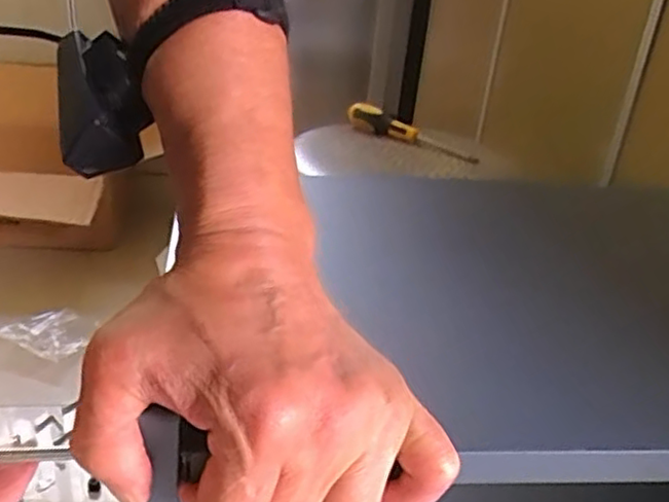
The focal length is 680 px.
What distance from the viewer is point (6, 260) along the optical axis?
145.6 cm

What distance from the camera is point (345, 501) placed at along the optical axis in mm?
233

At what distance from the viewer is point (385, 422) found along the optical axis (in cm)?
23.6

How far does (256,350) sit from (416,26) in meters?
1.697

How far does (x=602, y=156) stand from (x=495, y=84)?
10.68 inches

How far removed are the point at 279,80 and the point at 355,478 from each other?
173 mm

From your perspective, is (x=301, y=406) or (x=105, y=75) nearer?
(x=301, y=406)

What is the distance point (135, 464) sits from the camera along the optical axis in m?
0.225

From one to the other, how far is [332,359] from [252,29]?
0.151 metres

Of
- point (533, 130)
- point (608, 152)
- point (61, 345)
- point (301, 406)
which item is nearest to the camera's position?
point (301, 406)

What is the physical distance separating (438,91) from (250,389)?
1.356 m

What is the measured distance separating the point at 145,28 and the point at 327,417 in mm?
195

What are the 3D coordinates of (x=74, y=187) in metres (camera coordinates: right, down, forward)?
(-0.515, -0.124, 1.334)

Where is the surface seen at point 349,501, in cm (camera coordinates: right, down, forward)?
(0.5, 8.6, 23.3)

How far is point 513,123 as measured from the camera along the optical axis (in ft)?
3.352

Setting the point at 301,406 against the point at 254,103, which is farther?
the point at 254,103

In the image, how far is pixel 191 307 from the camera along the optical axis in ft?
0.750

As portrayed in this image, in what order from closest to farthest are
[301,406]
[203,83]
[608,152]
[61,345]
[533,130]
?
[301,406]
[203,83]
[608,152]
[533,130]
[61,345]

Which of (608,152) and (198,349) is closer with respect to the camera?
(198,349)

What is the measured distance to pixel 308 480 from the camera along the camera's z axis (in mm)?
225

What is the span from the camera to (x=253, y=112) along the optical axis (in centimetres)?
28.7

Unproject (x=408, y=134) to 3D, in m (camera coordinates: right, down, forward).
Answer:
(0.097, -0.153, 0.914)

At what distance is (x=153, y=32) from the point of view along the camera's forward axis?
12.11 inches
